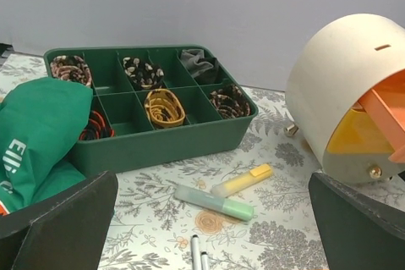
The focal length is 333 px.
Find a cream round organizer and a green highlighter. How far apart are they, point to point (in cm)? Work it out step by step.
Cream round organizer: pixel (350, 77), depth ~ 46.5 cm
Green highlighter: pixel (214, 202), depth ~ 48.2 cm
Gap across the image ~ 26.1 cm
Depth gap = 48.2 - 46.5 = 1.7 cm
Total distance = sqrt(gap across the image**2 + depth gap**2) = sqrt(26.1**2 + 1.7**2) = 26.2 cm
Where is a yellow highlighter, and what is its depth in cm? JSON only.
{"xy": [242, 181], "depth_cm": 52.8}
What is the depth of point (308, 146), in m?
0.656
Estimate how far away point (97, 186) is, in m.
0.128
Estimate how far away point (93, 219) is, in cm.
12.4
